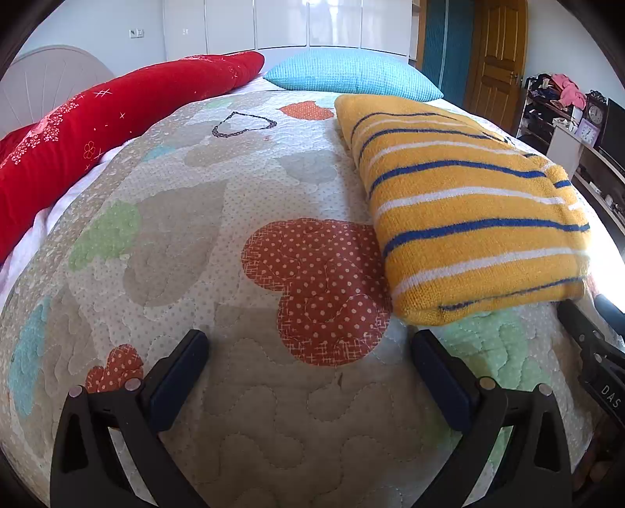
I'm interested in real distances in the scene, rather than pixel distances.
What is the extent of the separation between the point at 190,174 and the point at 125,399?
0.706ft

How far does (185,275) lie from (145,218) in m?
0.088

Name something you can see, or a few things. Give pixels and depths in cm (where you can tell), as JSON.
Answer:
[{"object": "quilted bedspread", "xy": [242, 395], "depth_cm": 8.3}, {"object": "long red pillow", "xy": [90, 145]}, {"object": "blue cushion", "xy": [352, 74], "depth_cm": 42.1}, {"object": "yellow knit sweater", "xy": [465, 203], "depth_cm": 9.6}]

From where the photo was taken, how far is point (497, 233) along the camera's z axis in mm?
87

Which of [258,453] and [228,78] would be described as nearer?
[258,453]

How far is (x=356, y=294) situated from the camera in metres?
0.114

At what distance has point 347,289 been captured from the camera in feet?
0.383

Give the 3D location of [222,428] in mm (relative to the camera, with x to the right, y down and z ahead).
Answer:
(-34, 65, 72)

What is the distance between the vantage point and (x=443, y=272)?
8.1cm

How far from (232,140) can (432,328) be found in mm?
301

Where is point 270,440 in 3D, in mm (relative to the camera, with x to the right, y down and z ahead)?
(-15, 66, 70)

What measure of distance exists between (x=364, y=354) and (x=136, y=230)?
0.604ft

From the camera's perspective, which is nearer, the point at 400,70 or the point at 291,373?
the point at 291,373

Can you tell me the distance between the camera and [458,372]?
0.066 meters

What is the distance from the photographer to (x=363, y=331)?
0.330 ft

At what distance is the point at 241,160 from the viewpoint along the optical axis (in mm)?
225

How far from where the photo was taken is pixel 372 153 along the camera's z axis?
5.34 inches

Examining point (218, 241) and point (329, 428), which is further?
point (218, 241)
